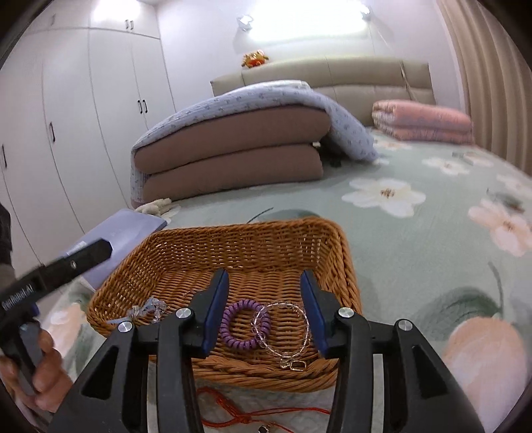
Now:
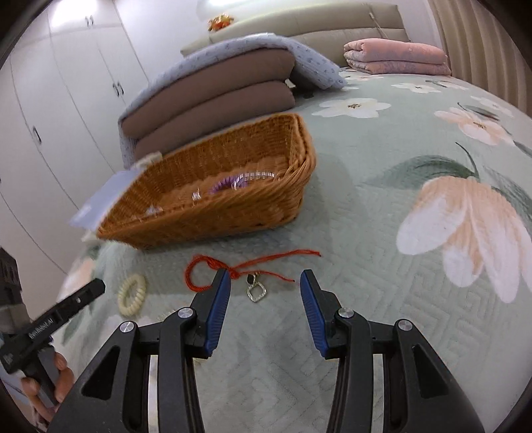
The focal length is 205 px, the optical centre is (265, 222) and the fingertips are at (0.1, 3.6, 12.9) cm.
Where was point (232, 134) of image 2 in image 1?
[256, 230]
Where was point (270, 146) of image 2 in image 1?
[299, 256]
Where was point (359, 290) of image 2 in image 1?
out of view
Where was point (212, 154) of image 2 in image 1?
[229, 246]
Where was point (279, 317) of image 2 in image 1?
out of view
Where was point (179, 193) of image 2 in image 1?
[185, 279]
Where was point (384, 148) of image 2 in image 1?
[420, 273]
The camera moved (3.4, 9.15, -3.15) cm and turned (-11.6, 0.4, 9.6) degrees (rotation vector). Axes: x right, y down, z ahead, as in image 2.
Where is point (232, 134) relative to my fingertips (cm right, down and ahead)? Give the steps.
Match in image 1: (256, 230)
Lens distortion: too large to triangulate
Depth by eye ≈ 28.2 cm
Right of the camera ≈ -4.8 cm
Down from the camera ≈ -13.1 cm
Offset = (right, down, depth) − fingertips = (-4.8, -13.1, 28.2) − (0.1, 3.6, 12.9) = (-4.9, -16.7, 15.3) cm
Would the fingertips close on that exact spot? no
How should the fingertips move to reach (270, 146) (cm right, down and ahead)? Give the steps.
Match in image 1: (299, 256)
Lens distortion: too large to triangulate
Depth by eye ≈ 28.1 cm
Right of the camera ≈ 0.8 cm
Down from the camera ≈ -10.9 cm
Offset = (right, down, depth) − fingertips = (0.8, -10.9, 28.1) − (0.1, 3.6, 12.9) = (0.7, -14.5, 15.2) cm
Would the fingertips close on that exact spot? no
